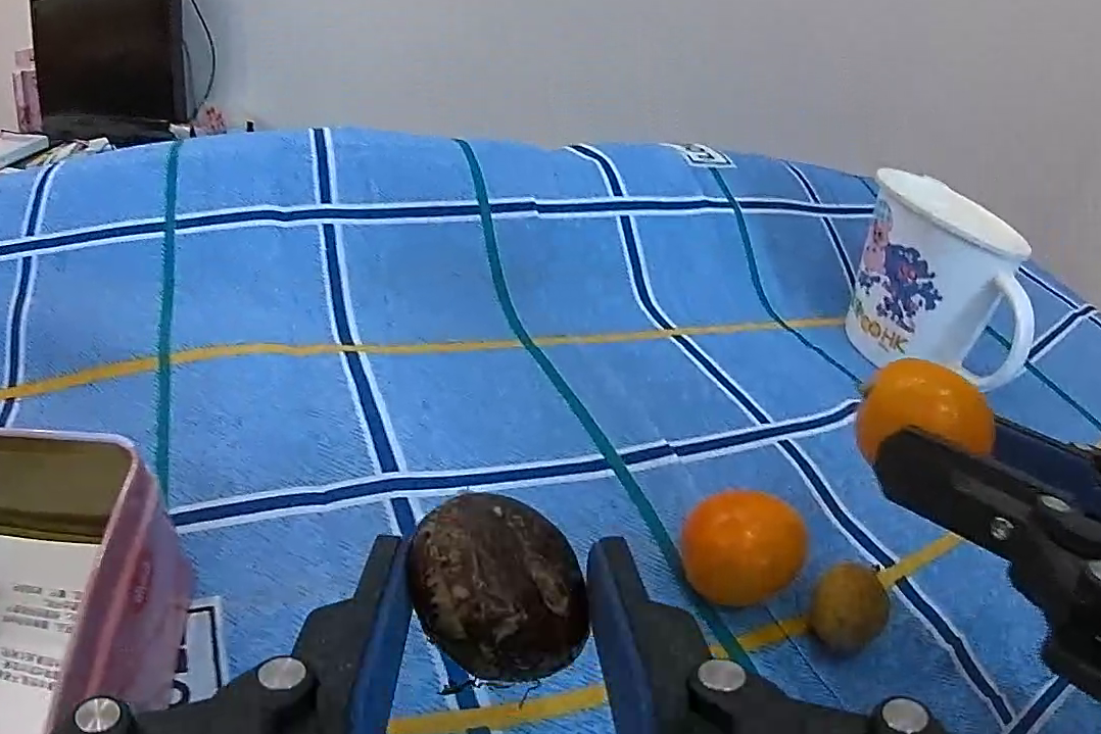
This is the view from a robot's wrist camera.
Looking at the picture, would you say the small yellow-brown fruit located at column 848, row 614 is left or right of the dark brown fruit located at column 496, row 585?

Right.

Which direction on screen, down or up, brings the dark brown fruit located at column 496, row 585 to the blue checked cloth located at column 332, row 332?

Up.

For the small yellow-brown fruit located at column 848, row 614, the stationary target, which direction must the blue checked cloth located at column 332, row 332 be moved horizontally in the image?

Right.

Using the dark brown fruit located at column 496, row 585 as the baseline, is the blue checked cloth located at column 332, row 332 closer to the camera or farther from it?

Farther.

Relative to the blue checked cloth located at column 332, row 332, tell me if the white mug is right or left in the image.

Right.

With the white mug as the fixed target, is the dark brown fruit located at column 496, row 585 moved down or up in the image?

Up.

